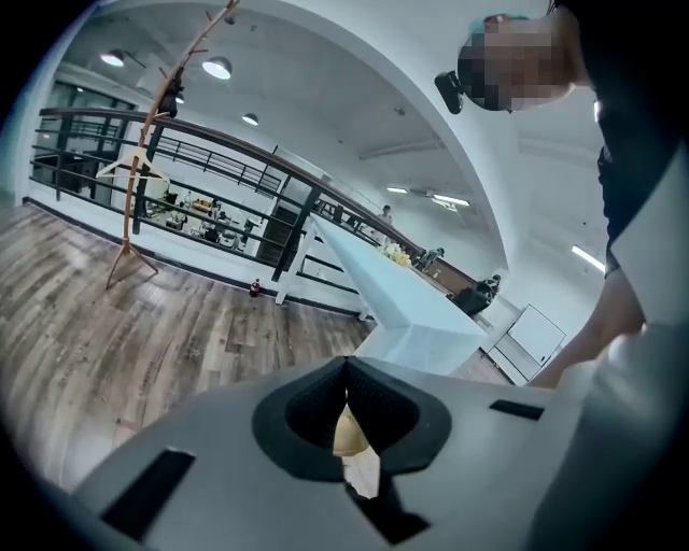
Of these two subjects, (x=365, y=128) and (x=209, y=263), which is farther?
(x=365, y=128)

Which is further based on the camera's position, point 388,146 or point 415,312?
point 388,146

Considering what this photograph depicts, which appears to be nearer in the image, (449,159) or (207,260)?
(207,260)

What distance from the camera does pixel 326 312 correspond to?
60.08 inches

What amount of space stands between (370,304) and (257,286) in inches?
40.76

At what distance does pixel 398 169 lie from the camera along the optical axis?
494.8 centimetres

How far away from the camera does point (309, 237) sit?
1071 mm

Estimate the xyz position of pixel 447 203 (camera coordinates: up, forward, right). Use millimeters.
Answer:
(2197, 4026, 3038)

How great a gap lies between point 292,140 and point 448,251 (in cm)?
680.3

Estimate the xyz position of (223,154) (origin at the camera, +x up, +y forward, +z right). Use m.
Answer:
(4.535, 4.240, -4.329)

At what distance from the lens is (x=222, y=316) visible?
86.5 cm

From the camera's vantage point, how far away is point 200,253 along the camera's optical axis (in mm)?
1085

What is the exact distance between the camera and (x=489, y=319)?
3343mm

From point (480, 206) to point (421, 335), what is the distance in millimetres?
2719

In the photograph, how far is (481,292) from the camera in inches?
55.82

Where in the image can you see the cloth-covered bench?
[415, 306]

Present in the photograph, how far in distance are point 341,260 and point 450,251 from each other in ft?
18.170

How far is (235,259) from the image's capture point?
124.5 centimetres
